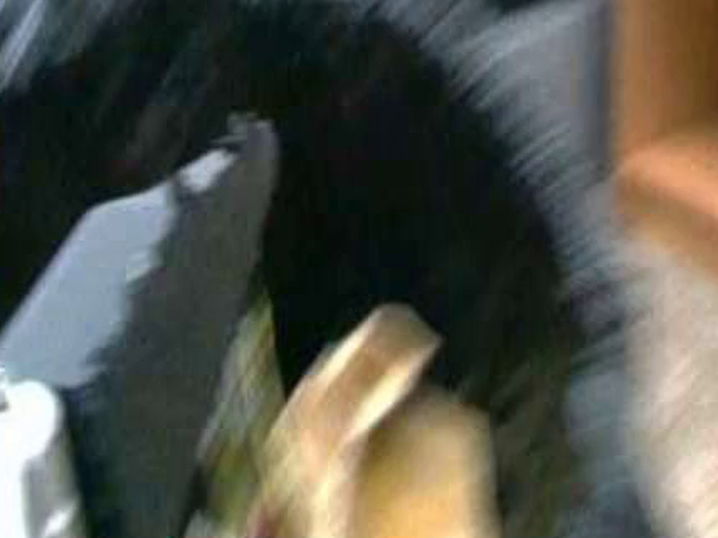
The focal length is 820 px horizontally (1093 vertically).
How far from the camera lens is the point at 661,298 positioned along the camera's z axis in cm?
70.2

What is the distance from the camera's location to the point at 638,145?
2.725 feet

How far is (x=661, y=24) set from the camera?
0.794 meters

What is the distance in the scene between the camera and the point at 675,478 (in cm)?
56.3
